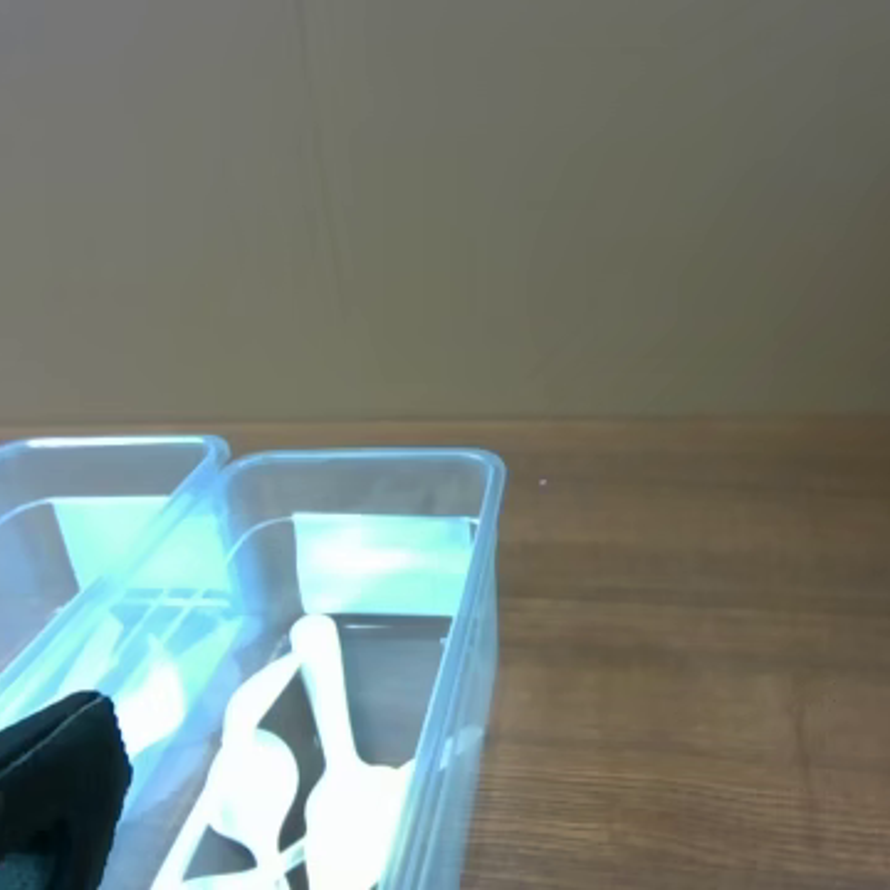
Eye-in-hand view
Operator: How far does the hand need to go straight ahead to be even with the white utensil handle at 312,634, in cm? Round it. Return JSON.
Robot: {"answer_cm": 24}
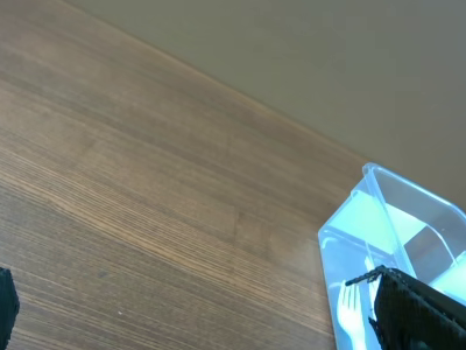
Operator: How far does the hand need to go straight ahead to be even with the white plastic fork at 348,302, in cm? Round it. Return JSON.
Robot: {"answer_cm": 17}
